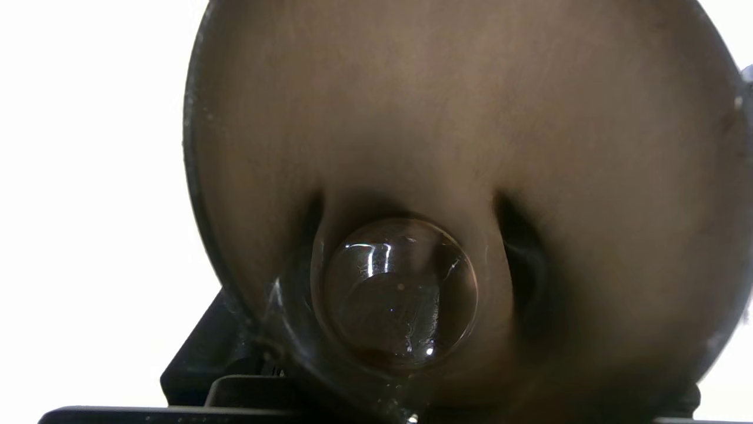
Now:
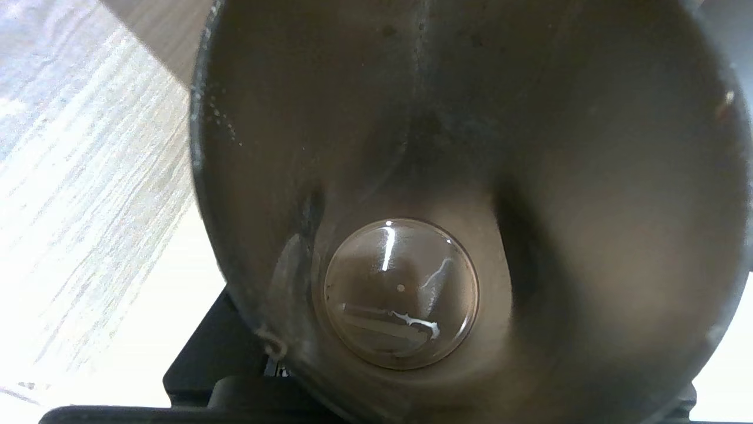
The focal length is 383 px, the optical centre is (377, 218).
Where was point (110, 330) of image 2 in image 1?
out of view
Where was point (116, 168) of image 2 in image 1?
out of view
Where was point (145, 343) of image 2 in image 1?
out of view
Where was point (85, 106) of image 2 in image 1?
out of view
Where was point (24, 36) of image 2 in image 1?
out of view
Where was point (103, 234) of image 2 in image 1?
out of view
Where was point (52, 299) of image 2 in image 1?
out of view
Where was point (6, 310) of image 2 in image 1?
out of view
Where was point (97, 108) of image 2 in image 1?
out of view
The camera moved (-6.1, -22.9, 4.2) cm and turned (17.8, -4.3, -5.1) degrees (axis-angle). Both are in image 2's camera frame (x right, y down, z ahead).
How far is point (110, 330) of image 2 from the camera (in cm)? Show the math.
Same point in image 1: out of view, so can't triangulate
Depth: about 16.7 cm
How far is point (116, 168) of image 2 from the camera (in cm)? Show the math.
Same point in image 1: out of view, so can't triangulate
Depth: about 15.0 cm
